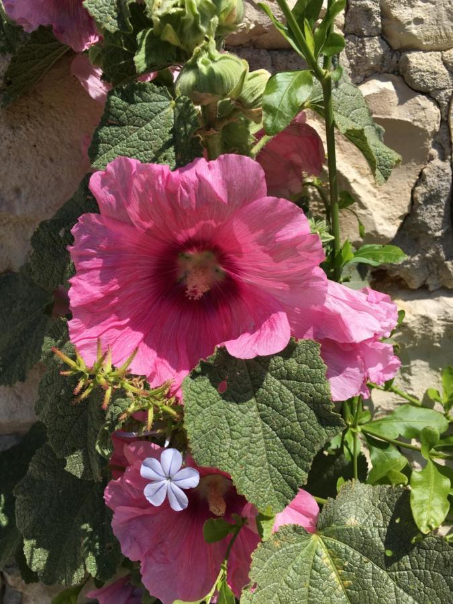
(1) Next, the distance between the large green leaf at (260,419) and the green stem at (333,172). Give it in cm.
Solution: ~11.7 cm
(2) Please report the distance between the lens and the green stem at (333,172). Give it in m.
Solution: ~0.383 m
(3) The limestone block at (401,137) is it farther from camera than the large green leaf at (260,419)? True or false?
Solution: true
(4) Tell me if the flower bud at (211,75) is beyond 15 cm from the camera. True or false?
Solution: true
